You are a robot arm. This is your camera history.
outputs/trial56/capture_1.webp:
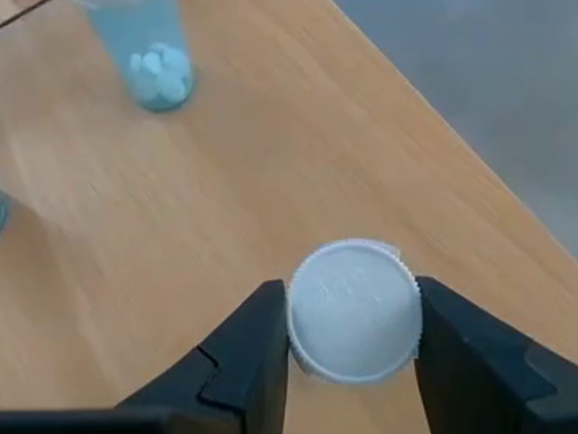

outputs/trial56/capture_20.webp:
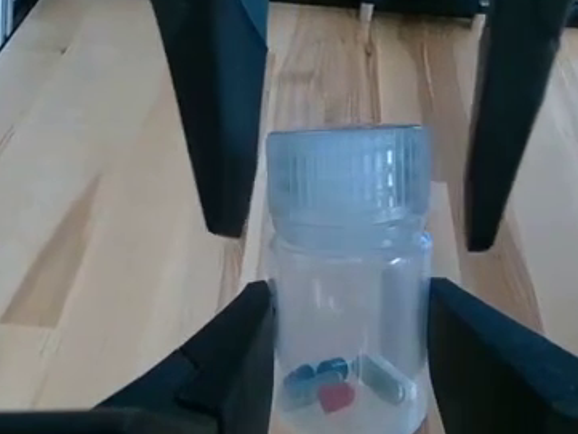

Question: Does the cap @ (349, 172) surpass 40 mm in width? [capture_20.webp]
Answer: No.

